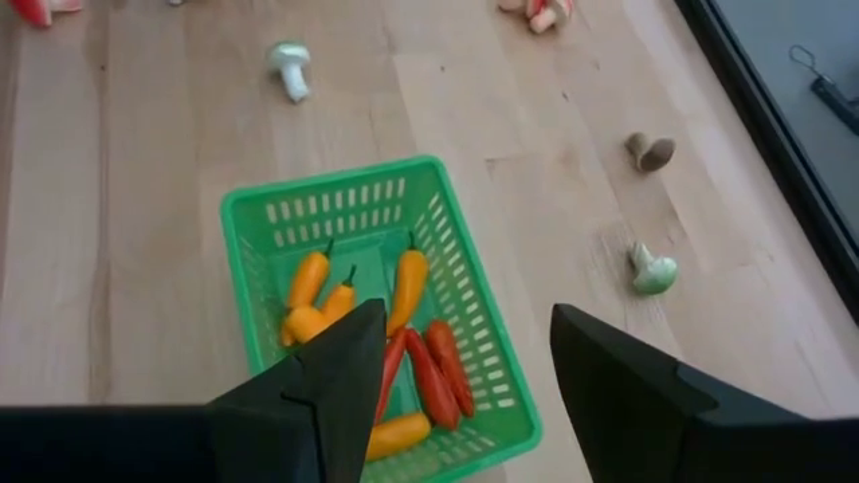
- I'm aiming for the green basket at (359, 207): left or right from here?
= left
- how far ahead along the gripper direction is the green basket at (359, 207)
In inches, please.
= 5.5
